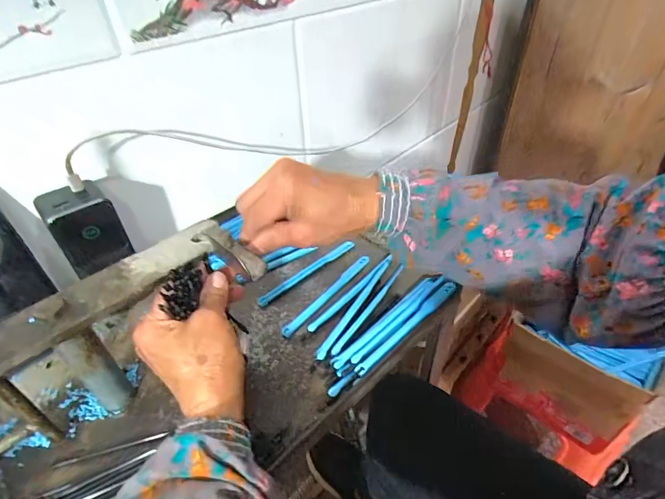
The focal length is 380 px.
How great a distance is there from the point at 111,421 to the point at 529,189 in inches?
15.68

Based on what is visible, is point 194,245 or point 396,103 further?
point 396,103

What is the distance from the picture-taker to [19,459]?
29.8cm

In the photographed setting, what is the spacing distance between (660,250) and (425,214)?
0.499 ft

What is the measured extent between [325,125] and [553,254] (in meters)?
0.696

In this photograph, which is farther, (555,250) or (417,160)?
(417,160)

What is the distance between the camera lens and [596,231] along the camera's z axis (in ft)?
0.915

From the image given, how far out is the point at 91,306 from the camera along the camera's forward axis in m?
0.268

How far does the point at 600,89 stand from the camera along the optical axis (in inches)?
34.08

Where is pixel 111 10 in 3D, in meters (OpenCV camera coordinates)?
(-0.198, -0.215, 0.341)

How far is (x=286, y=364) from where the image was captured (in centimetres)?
35.9

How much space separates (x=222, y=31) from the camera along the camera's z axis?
42.3 cm

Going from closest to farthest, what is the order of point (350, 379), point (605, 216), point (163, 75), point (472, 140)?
point (605, 216) → point (350, 379) → point (163, 75) → point (472, 140)

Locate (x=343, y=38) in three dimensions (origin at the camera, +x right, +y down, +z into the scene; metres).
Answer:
(0.019, -0.348, 0.629)

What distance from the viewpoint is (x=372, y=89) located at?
85.3cm

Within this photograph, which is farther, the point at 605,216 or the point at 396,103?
the point at 396,103

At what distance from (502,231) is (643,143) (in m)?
0.878

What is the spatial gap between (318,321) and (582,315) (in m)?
0.228

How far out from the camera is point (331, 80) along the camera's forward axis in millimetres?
751

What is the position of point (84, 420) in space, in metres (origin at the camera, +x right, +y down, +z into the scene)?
(-0.211, 0.145, 0.323)

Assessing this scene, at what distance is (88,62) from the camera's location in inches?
13.70

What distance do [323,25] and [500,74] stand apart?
76.4 cm

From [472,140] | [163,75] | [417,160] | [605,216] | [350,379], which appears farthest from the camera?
[472,140]
